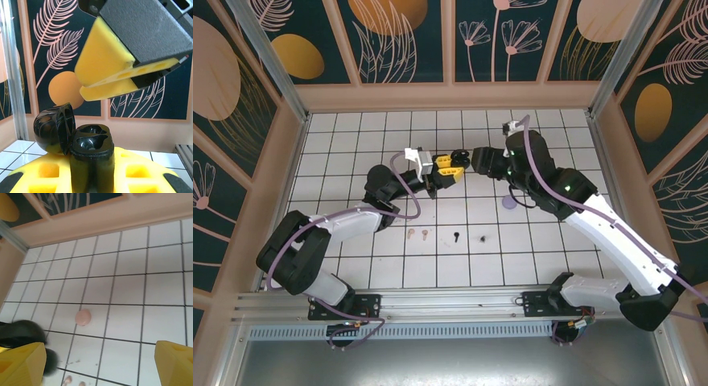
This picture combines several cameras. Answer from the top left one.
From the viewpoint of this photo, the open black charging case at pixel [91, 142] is 7.6 centimeters away.
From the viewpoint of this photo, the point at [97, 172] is 6.1 centimeters away.
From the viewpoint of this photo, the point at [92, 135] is 7.7 centimeters away.
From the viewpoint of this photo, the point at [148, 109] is 67.2 centimeters away.
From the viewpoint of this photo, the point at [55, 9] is 64.9 centimeters away.
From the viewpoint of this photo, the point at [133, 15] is 8.6 centimeters away.
